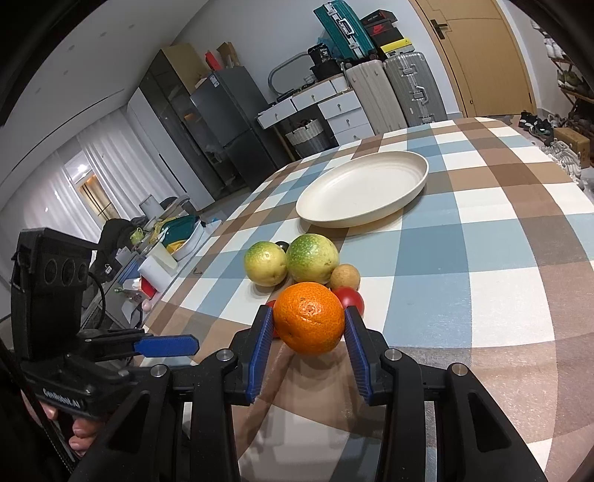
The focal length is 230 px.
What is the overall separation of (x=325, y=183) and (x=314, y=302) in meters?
0.301

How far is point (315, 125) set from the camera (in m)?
1.824

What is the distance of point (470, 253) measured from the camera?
0.521 ft

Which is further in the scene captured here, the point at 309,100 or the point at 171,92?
the point at 171,92

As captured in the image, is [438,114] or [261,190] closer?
[261,190]

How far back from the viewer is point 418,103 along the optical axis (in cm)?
127.7

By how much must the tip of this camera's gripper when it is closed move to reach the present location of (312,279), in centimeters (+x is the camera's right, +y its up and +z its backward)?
(0.3, 1.7, -6.7)

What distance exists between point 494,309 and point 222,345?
9.82 inches

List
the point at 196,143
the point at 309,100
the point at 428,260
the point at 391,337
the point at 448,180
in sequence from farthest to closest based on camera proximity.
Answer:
the point at 196,143 > the point at 309,100 > the point at 448,180 > the point at 428,260 > the point at 391,337

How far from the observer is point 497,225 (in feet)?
0.524

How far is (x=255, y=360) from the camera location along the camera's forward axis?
79 millimetres

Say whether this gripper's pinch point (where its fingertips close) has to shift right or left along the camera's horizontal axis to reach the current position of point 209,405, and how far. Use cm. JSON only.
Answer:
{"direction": "left", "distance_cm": 3.1}

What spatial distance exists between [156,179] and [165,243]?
2.887 metres

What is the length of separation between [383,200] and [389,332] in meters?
0.185

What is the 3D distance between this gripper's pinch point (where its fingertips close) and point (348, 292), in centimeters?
4.6

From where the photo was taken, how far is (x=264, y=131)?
2.051 meters

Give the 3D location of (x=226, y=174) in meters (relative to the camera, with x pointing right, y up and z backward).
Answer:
(-1.054, 1.062, -2.677)

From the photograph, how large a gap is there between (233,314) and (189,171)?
3233mm

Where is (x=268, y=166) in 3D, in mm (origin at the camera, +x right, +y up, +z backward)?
(-409, 936, -2219)

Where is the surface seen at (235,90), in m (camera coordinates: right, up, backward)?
(-0.726, 1.659, -1.744)

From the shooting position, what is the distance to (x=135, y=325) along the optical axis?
60.9 cm

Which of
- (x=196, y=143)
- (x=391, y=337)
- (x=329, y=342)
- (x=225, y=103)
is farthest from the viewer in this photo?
(x=196, y=143)

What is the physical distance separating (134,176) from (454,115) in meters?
4.109

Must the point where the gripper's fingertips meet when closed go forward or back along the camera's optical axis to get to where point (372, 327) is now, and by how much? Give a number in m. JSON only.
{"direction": "forward", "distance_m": 0.031}

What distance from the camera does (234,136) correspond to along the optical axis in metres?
2.058

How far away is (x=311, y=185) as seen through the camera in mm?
365
